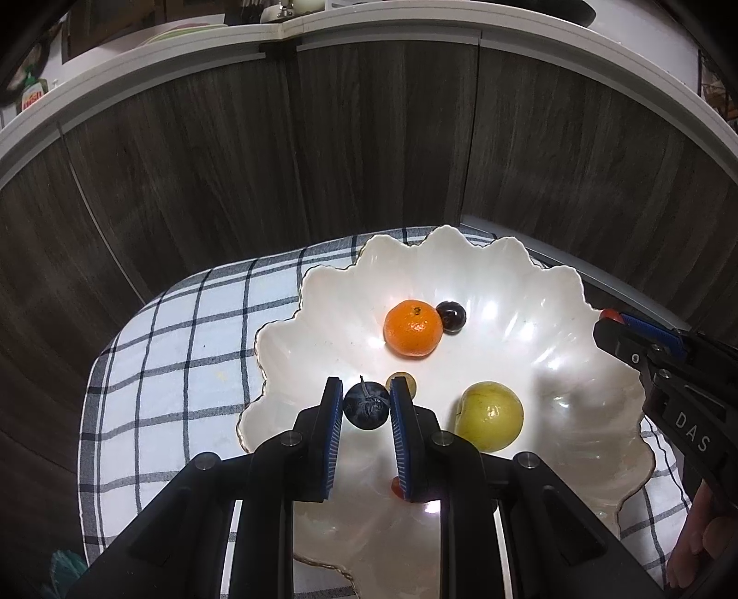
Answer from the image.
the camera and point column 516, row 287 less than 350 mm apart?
Yes
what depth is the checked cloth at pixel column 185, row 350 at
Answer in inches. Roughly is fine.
9 in
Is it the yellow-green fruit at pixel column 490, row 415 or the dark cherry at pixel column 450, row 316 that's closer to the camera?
The yellow-green fruit
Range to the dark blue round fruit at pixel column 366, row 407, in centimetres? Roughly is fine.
11 cm
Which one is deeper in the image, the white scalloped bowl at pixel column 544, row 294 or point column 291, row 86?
Point column 291, row 86
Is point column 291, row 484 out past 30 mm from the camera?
Yes
